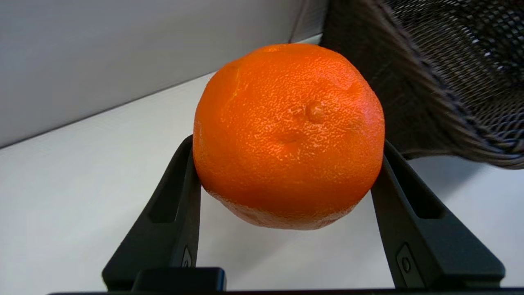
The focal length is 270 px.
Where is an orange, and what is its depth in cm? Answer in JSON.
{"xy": [289, 135], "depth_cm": 7.5}
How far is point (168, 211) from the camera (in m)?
0.088
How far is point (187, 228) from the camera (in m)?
0.084
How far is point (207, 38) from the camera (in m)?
0.215
